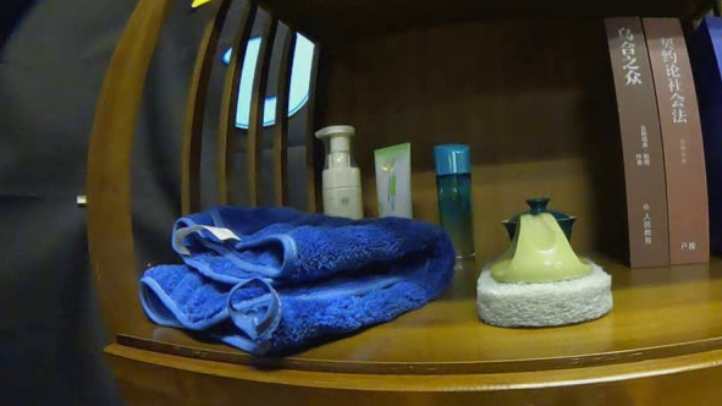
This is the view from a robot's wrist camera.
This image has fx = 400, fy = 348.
Can you see a white pump bottle? (Y/N)
Answer: Y.
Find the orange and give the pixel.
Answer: I can't tell, because I don't see any orange.
Locate a glossy wooden counter with one point.
Answer: column 720, row 302
what is distance of the pale green tube to the camera
Answer in mm.
Answer: Approx. 453 mm.
Determine the distance from the point at column 534, row 321 to the point at column 458, row 330. Answer in mm.
Answer: Approx. 37 mm.
I'd like the distance from the camera to the smooth yellow-green lidded cup. Answer in mm.
Answer: Approx. 194 mm.
